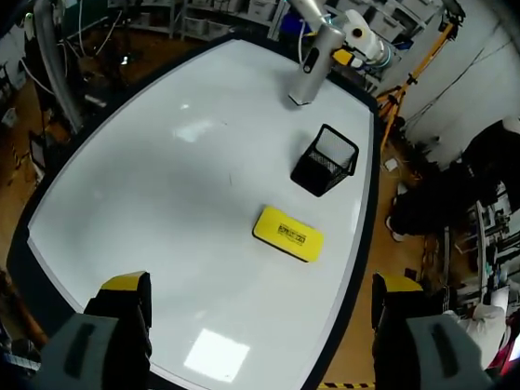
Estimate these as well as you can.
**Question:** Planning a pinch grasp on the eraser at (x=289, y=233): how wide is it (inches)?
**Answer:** Looks like 2.1 inches.

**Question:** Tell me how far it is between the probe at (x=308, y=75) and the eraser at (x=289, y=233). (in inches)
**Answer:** 11.4 inches

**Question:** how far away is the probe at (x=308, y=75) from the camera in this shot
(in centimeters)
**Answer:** It's about 32.2 centimeters away.

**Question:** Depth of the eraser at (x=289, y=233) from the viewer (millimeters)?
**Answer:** About 293 millimeters.

